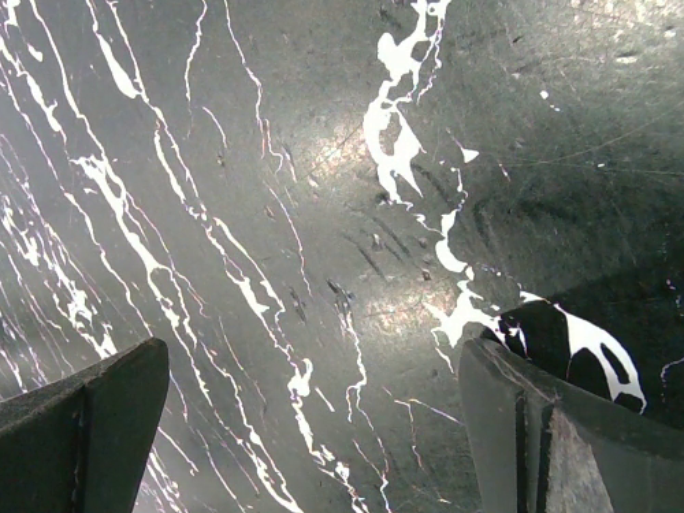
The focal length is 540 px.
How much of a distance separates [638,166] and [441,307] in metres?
0.063

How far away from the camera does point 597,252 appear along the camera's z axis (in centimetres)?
12.0

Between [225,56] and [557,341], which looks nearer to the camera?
[557,341]

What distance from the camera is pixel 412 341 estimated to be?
16.4cm

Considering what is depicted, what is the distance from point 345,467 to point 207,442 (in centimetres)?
10.3

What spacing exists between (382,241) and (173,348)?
0.496 ft

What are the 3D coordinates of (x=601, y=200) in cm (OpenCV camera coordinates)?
(5.6, -1.2, 11.6)

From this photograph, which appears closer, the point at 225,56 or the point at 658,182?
the point at 658,182

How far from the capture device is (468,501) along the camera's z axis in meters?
0.174

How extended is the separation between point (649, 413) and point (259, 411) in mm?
159

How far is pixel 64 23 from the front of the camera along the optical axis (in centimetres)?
22.0

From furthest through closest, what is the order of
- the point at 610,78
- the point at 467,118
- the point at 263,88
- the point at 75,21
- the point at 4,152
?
the point at 4,152, the point at 75,21, the point at 263,88, the point at 467,118, the point at 610,78

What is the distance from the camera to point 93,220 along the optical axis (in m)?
0.268

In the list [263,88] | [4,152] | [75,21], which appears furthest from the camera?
[4,152]

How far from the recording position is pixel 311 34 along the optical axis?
5.83 inches

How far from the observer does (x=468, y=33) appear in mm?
122

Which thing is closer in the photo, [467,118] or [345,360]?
[467,118]

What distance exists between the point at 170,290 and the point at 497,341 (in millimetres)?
157

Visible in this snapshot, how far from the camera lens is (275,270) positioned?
0.633ft

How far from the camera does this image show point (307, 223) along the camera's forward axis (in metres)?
0.175

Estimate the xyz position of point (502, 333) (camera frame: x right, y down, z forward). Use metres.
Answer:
(0.043, 0.021, 0.143)

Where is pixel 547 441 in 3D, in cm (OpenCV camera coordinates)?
(3.5, 3.2, 9.0)

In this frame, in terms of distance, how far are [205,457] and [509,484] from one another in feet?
0.721
